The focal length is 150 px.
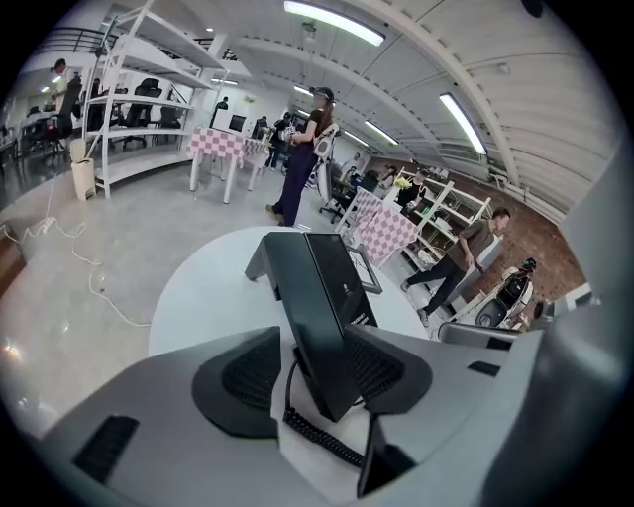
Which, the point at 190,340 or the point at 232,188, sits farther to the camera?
the point at 232,188

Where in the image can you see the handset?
(312,317)

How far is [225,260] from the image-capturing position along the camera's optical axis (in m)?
0.215

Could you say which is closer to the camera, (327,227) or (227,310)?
(227,310)

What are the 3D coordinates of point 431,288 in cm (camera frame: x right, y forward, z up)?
(207.4, 218.4, -56.8)

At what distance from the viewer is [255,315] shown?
0.583 ft

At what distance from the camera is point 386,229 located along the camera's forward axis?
1.477 meters

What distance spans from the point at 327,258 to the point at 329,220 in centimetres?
258.2

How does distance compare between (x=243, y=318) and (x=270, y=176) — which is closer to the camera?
(x=243, y=318)

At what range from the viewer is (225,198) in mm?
1518

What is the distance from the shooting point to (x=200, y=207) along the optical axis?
1.310 meters

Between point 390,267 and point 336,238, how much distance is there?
2482mm

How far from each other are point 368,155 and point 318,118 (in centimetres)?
520.3

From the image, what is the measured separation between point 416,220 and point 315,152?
3.264 m

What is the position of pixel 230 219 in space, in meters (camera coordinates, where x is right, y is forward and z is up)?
(-0.837, 1.383, 0.376)

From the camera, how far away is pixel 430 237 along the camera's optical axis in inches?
115.37

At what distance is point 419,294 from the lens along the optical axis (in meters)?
2.037

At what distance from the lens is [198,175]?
5.962ft
